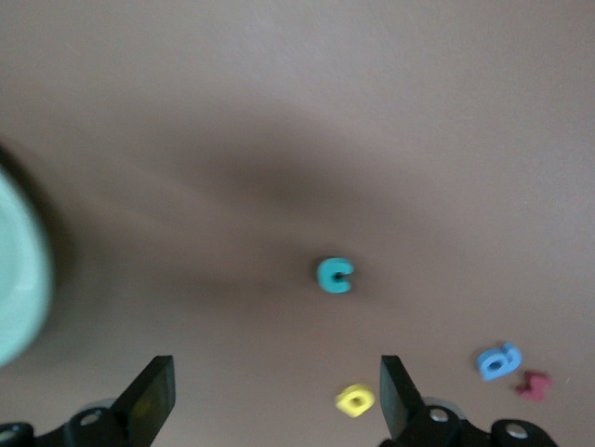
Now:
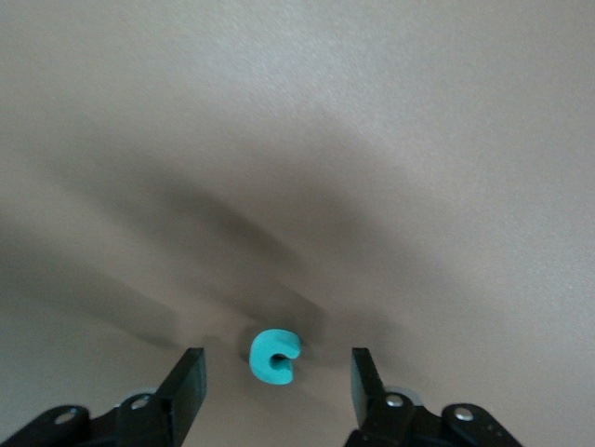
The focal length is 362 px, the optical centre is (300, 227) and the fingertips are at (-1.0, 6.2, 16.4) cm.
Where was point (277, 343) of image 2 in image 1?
[336, 266]
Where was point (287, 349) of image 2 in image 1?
[344, 269]
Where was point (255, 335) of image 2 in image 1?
[319, 262]
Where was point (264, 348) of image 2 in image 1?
[327, 270]
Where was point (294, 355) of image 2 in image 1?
[349, 272]
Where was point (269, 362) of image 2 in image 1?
[332, 278]
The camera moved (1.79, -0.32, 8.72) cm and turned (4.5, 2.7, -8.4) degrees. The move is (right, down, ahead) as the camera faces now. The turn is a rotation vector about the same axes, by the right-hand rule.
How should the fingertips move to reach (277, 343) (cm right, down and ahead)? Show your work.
Same point in image 1: (336, 266)
Lens distortion: small
Without the rotation = (336, 266) rotated by (-4.5, -2.7, 8.4) degrees = (311, 298)
Parallax in y = 298 - 343 = -45 px
Pixels from centre = 298 - 227 = 71 px
Depth = (focal length · move down - pixels from centre · move ahead) / parallax = (362 · (-0.32) - 71 · 8.72) / (-45) = (-115.84 - 619.12) / (-45) = -734.96 / (-45) = 16.3 cm
Right of the camera = (x - centre x) · depth / focal length = (277 - 300) · 16.3 / 362 = -1.0 cm
Down from the camera = (y - centre y) · depth / focal length = (343 - 227) · 16.3 / 362 = 5.2 cm
Offset = (right, down, depth) - fingertips = (-1.0, 5.2, 16.3) - (-1.0, 6.2, 16.4) = (0.0, -1.0, -0.1) cm
Between the fingers? yes
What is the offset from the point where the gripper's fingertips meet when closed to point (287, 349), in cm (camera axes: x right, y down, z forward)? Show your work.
Same point in image 1: (344, 269)
Lens distortion: small
Without the rotation = (344, 269) rotated by (-4.5, -2.7, 8.4) degrees = (319, 303)
Parallax in y = 303 - 349 = -46 px
Pixels from centre = 303 - 227 = 76 px
Depth = (focal length · move down - pixels from centre · move ahead) / parallax = (362 · (-0.32) - 76 · 8.72) / (-46) = (-115.84 - 662.72) / (-46) = -778.56 / (-46) = 16.9 cm
Right of the camera = (x - centre x) · depth / focal length = (287 - 300) · 16.9 / 362 = -0.6 cm
Down from the camera = (y - centre y) · depth / focal length = (349 - 227) · 16.9 / 362 = 5.7 cm
Offset = (right, down, depth) - fingertips = (-0.6, 5.7, 16.9) - (-1.0, 6.2, 16.4) = (0.4, -0.5, 0.5) cm
Between the fingers? maybe
